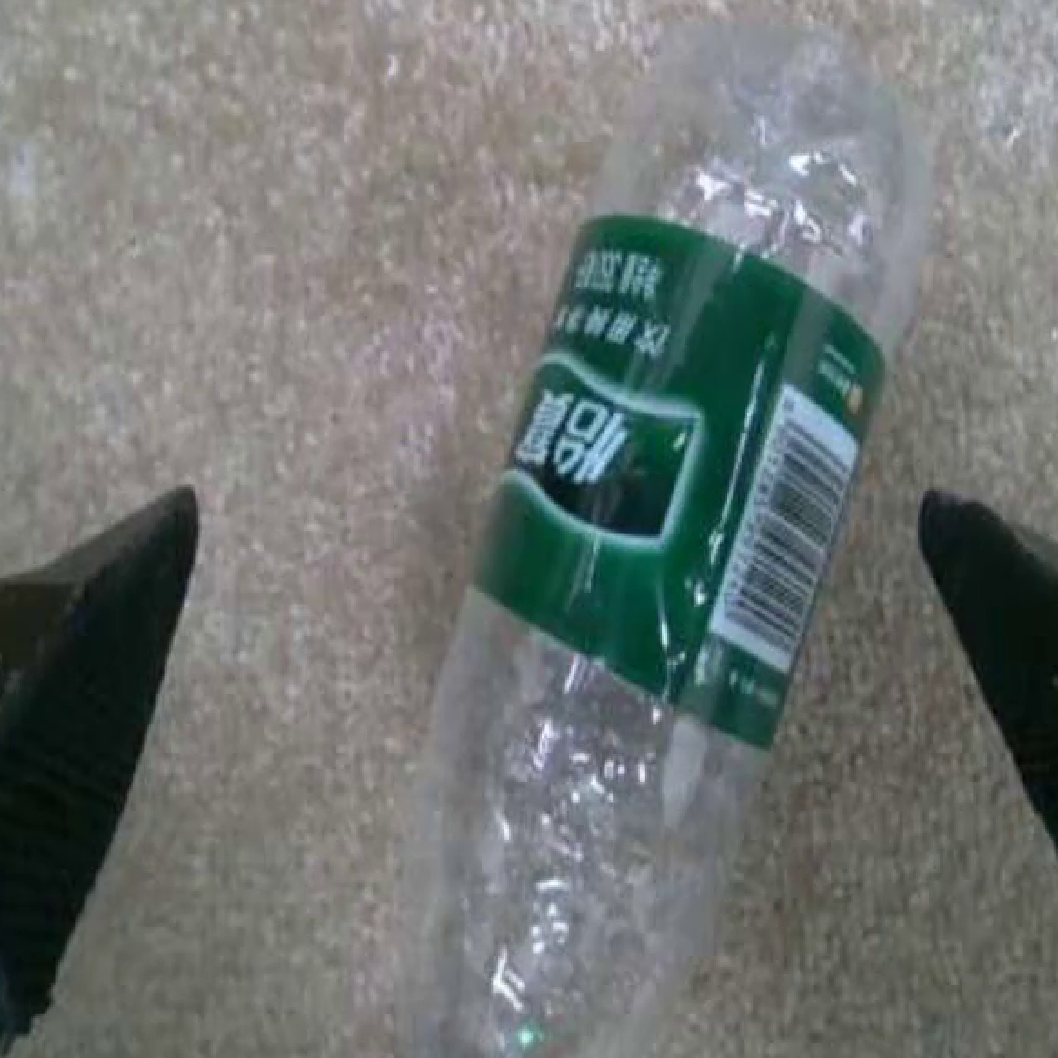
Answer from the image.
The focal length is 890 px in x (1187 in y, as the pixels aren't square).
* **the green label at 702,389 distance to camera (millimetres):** 141
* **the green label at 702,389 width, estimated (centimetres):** 5.5
